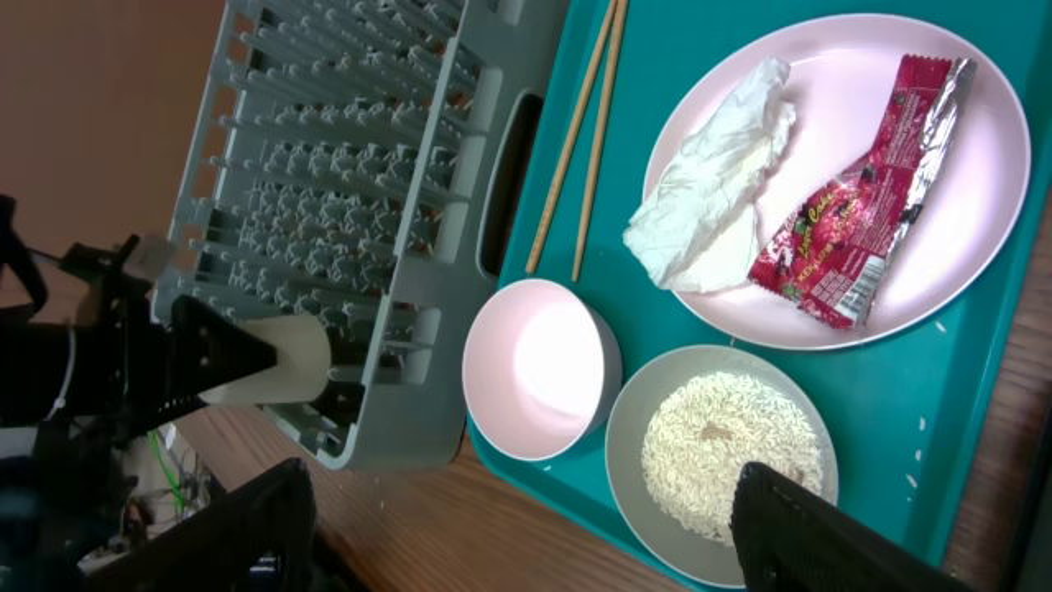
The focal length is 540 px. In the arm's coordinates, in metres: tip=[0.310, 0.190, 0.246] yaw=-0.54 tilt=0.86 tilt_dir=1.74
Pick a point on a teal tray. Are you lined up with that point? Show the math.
Teal tray: pixel (908, 379)
Where the gripper would land, going straight down: (794, 428)
Gap right in the picture ≈ 0.052 m
Gap up in the picture ≈ 0.026 m
Picture right, in the arm's axes = (cos(yaw), sin(yaw)) = (cos(-0.54), sin(-0.54)) = (0.858, -0.514)
Picture up, in the arm's axes = (-sin(yaw), cos(yaw)) = (0.514, 0.858)
Move = gap right × picture right + gap up × picture up = 0.052 × (0.858, -0.514) + 0.026 × (0.514, 0.858) = (0.058, -0.004) m
Goal = tip + move = (0.310, 0.190) + (0.058, -0.004) = (0.368, 0.186) m
Distance to move = √(0.058² + (-0.004)²) = 0.058 m
Lined up (within 0.02 m)? 0.058 ≥ 0.02, so no
